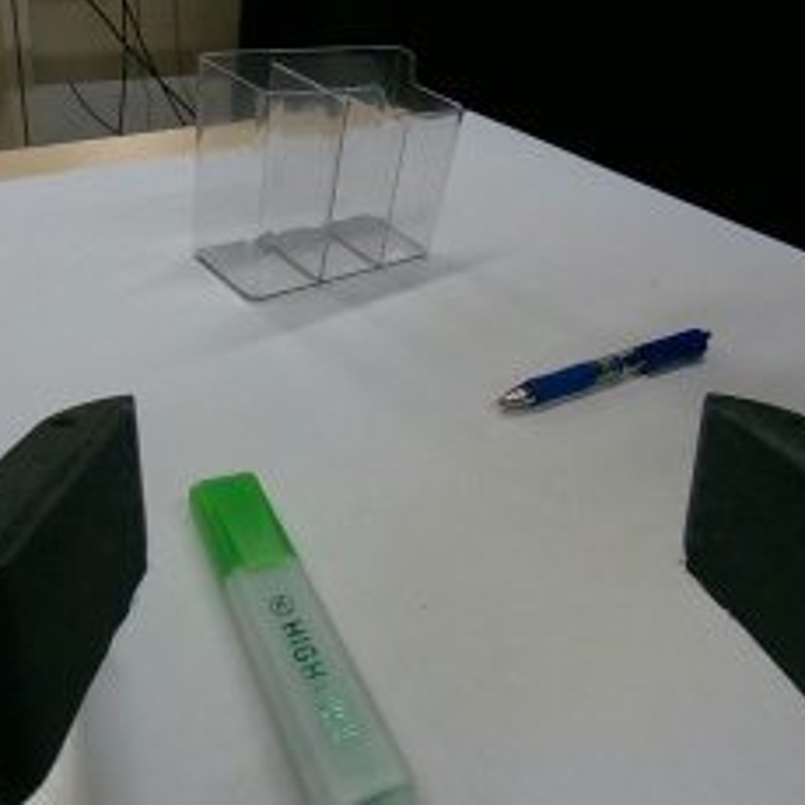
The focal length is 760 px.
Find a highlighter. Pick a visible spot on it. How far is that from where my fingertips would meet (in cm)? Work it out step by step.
Where the fingertips would meet: at (421, 435), depth ~ 11.4 cm
Highlighter: at (302, 663), depth ~ 20.3 cm
Ahead = object depth - fingertip depth = 20.3 - 11.4 = 8.9 cm
Right of the fingertips ~ -2.4 cm
Down from the fingertips ~ 6.7 cm
Distance = sqrt(ahead**2 + right**2 + down**2) = sqrt(8.9**2 + (-2.4)**2 + 6.7**2) = 11.4 cm
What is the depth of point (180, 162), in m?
0.503
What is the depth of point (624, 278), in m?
0.459
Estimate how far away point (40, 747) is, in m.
0.067
